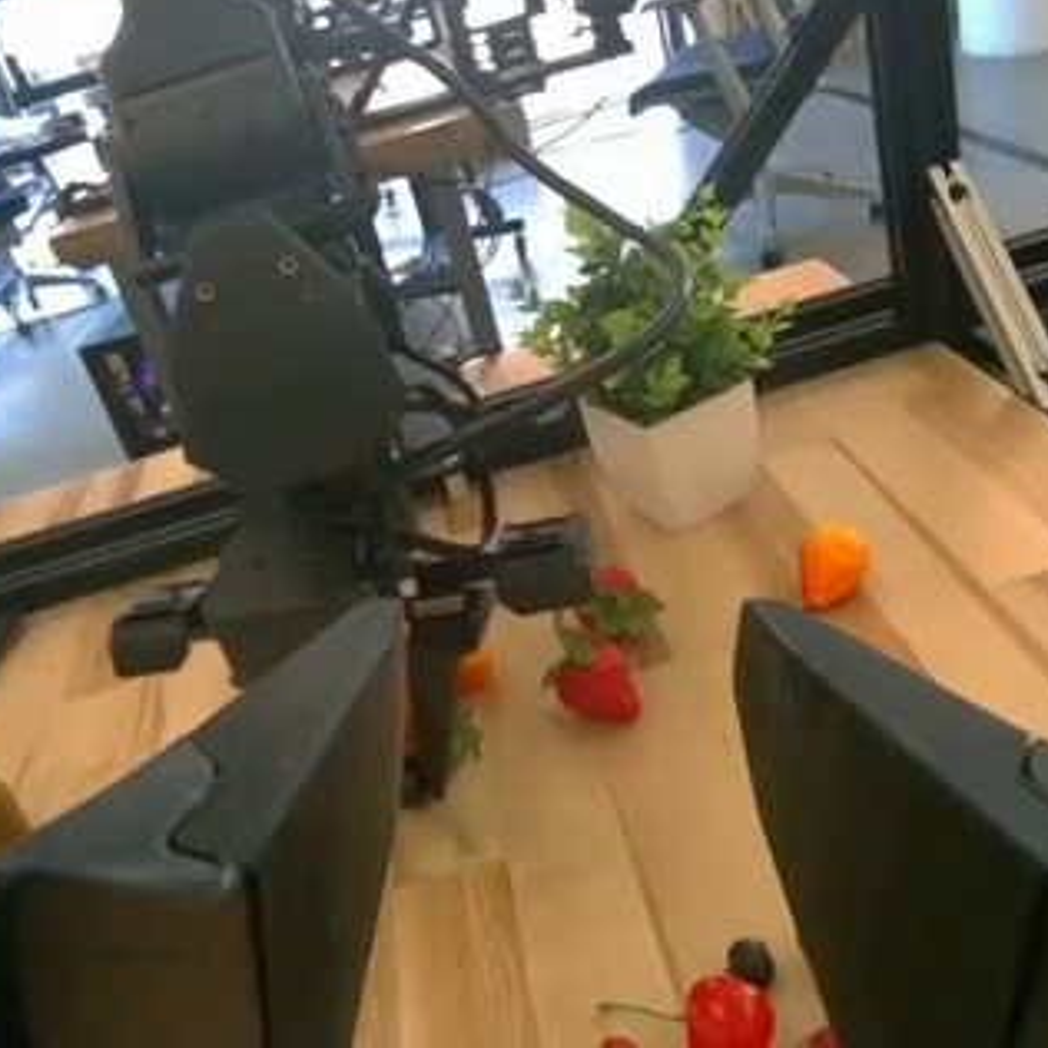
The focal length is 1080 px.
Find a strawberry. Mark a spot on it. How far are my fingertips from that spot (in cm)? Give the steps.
Where the fingertips would meet: pixel (590, 649), depth ≈ 11.0 cm
Strawberry: pixel (591, 681), depth ≈ 43.2 cm
Ahead = object depth − fingertip depth = 43.2 − 11.0 = 32.2 cm
Right of the fingertips ≈ 3.0 cm
Down from the fingertips ≈ 6.9 cm
Distance = √(ahead² + right² + down²) = √(32.2² + 3.0² + 6.9²) = 33.1 cm
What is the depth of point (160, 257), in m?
0.342
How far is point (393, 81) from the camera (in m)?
2.132
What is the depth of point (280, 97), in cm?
35.0
